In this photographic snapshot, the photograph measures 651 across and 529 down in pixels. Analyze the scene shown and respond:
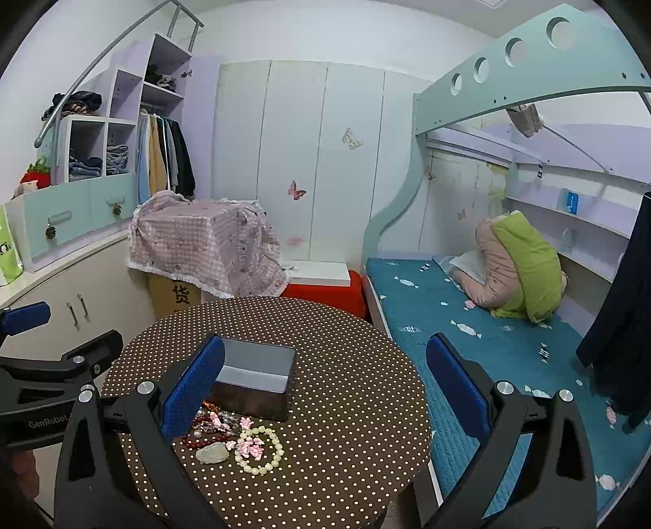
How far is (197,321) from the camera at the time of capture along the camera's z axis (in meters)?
0.500

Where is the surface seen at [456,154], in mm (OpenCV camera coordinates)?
(948, -797, 1504)

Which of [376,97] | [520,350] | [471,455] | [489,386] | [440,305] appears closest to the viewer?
[489,386]

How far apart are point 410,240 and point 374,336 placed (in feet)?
4.521

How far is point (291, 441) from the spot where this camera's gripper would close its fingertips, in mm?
242

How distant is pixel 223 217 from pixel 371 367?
968 mm

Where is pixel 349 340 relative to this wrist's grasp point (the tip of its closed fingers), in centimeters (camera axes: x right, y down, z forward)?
(4.9, 11.5, 35.8)

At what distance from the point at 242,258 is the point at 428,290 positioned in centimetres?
107.7

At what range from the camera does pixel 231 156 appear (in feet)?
5.013

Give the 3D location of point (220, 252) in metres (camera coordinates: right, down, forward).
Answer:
(-0.452, -0.054, 1.033)

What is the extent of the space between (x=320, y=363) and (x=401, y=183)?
149.2cm

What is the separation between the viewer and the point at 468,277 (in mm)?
1317

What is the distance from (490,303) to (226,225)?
140.6 centimetres

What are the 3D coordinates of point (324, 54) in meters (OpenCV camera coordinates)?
(-0.003, -1.444, 1.282)

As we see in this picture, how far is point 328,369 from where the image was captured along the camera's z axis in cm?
40.9

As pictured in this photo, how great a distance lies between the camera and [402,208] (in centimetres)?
164.8

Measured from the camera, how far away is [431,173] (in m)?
1.570

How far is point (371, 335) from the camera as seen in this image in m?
0.507

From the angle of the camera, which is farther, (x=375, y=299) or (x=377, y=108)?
(x=377, y=108)

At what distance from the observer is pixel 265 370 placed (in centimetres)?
37.9

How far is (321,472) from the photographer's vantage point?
0.738 feet

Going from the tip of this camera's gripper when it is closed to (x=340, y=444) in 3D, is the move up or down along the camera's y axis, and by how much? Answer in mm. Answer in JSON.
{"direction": "down", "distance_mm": 197}

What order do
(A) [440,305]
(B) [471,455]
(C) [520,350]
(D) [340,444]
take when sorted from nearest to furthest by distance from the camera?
(D) [340,444] < (B) [471,455] < (C) [520,350] < (A) [440,305]

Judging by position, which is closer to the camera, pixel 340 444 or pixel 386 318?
pixel 340 444

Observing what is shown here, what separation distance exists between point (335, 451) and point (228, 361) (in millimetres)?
228

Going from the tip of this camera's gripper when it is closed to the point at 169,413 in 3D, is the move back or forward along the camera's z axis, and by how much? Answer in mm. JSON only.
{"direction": "back", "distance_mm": 71}

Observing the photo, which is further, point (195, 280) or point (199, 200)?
point (199, 200)
